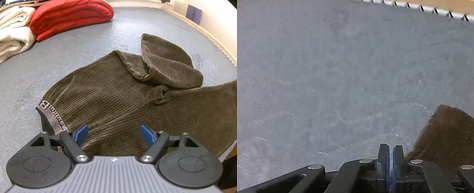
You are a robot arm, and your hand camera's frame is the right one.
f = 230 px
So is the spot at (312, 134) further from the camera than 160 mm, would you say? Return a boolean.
True
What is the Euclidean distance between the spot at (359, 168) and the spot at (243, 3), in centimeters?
100.2 cm
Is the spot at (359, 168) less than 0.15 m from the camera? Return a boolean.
True
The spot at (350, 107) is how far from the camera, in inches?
I'd say 12.5 in.
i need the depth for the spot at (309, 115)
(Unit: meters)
0.324 m.
